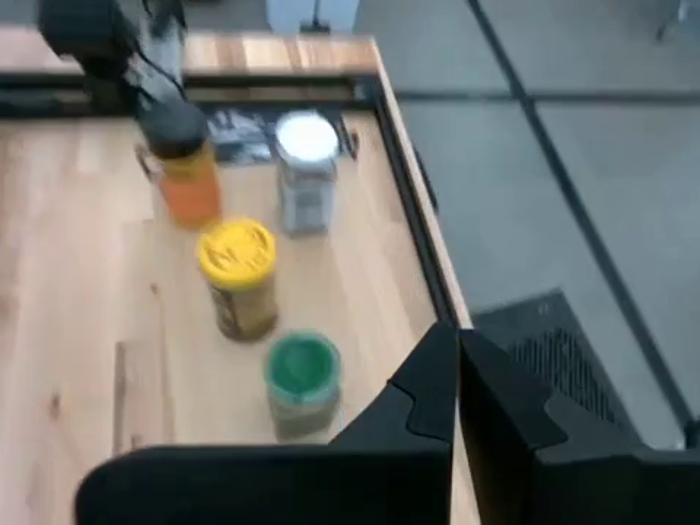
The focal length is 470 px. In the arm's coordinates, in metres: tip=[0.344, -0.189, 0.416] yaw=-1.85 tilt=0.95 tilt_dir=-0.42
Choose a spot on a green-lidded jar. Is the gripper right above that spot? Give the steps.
Green-lidded jar: pixel (304, 363)
Going straight down, the gripper lands at: (335, 515)
Gap right in the image: about -0.040 m
Gap up in the image: about 0.057 m
Image right, in the arm's axes = (cos(yaw), sin(yaw)) = (cos(-1.85), sin(-1.85)) = (-0.276, -0.961)
Image up, in the arm's axes = (-sin(yaw), cos(yaw)) = (0.961, -0.276)
Move = gap right * image right + gap up * image up = -0.040 * (-0.276, -0.961) + 0.057 * (0.961, -0.276) = (0.066, 0.023) m
Goal = tip + move = (0.344, -0.189) + (0.066, 0.023) = (0.410, -0.166) m
Distance to move = sqrt(0.066^2 + 0.023^2) = 0.070 m
Lined up (within 0.02 m)? 0.070 >= 0.02, so no
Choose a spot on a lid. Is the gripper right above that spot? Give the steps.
Lid: pixel (236, 250)
Going straight down, the gripper lands at: (335, 515)
Gap right in the image: about -0.091 m
Gap up in the image: about 0.127 m
Image right, in the arm's axes = (cos(yaw), sin(yaw)) = (cos(-1.85), sin(-1.85)) = (-0.276, -0.961)
Image up, in the arm's axes = (-sin(yaw), cos(yaw)) = (0.961, -0.276)
Move = gap right * image right + gap up * image up = -0.091 * (-0.276, -0.961) + 0.127 * (0.961, -0.276) = (0.147, 0.052) m
Goal = tip + move = (0.344, -0.189) + (0.147, 0.052) = (0.491, -0.137) m
Distance to move = sqrt(0.147^2 + 0.052^2) = 0.156 m
Lined up (within 0.02 m)? 0.156 >= 0.02, so no
